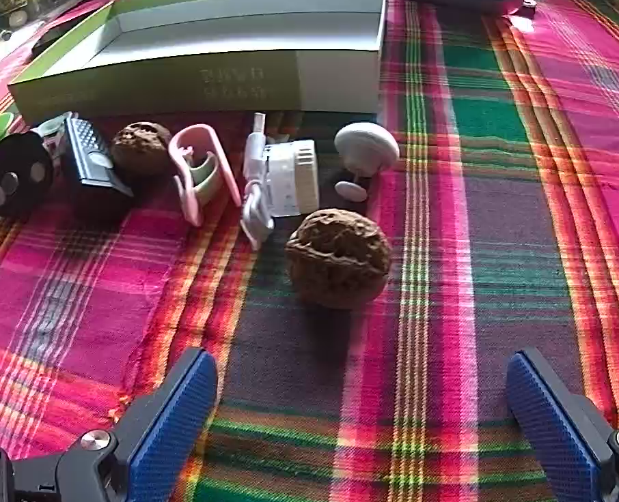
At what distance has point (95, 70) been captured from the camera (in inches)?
7.79

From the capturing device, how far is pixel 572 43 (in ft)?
0.840

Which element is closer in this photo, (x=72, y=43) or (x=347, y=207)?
(x=347, y=207)

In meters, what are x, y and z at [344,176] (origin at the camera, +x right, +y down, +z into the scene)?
(0.014, -0.031, 0.172)

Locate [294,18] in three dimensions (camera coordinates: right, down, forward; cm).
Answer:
(-1.6, -17.7, 28.5)

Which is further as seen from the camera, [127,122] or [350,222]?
[127,122]

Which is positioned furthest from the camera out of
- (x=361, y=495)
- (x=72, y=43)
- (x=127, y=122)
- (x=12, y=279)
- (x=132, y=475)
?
(x=72, y=43)

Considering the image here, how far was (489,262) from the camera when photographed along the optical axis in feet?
0.457

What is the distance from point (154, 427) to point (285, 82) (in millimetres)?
162

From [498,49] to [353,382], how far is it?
9.78 inches

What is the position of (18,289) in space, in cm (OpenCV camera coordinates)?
(-12.9, 1.7, 15.2)

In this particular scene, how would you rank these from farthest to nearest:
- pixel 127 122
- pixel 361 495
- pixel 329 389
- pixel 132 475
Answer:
pixel 127 122
pixel 329 389
pixel 361 495
pixel 132 475

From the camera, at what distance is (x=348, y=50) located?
17.1cm

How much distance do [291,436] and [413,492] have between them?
37mm

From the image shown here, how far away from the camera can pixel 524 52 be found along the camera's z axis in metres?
0.241

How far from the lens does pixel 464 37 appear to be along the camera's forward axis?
25.9 centimetres

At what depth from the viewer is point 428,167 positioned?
17.2 cm

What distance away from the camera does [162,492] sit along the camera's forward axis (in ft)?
0.249

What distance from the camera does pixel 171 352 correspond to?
0.130 meters

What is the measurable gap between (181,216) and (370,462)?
0.118 m

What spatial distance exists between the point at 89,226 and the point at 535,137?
21.5 cm

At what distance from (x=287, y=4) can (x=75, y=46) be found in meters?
0.173

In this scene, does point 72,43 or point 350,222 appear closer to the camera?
point 350,222
